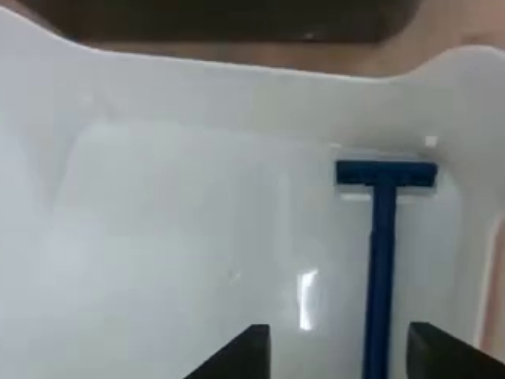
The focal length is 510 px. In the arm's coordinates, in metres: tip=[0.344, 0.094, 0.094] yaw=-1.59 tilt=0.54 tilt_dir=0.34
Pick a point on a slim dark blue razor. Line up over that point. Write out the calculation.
Slim dark blue razor: pixel (380, 299)
Where the gripper would land: (375, 346)
Error right in the picture ≈ 0.003 m
Error up in the picture ≈ 0.018 m
Picture right, in the arm's axes = (cos(yaw), sin(yaw)) = (cos(-1.59), sin(-1.59)) = (-0.019, -1.000)
Picture up, in the arm's axes = (-sin(yaw), cos(yaw)) = (1.000, -0.019)
Move = error right * picture right + error up * picture up = 0.003 * (-0.019, -1.000) + 0.018 * (1.000, -0.019) = (0.018, -0.003) m
Goal = tip + move = (0.344, 0.094) + (0.018, -0.003) = (0.362, 0.091) m
Length of the move = sqrt(0.018^2 + (-0.003)^2) = 0.018 m
Lined up to begin with (within 0.02 m)? 0.018 < 0.02, so yes
